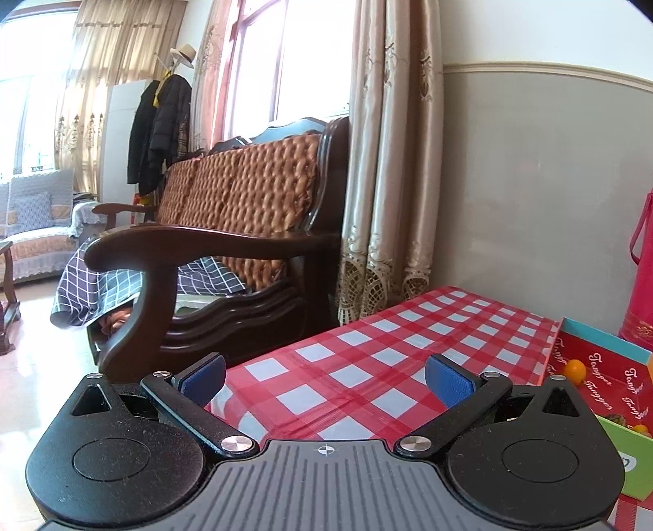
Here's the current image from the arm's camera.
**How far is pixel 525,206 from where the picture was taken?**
Around 531 millimeters

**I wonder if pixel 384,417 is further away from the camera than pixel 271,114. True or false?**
False

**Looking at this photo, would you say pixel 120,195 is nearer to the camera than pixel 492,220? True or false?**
False

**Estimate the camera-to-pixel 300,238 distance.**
Around 689 millimeters

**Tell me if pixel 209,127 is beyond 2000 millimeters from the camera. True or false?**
False

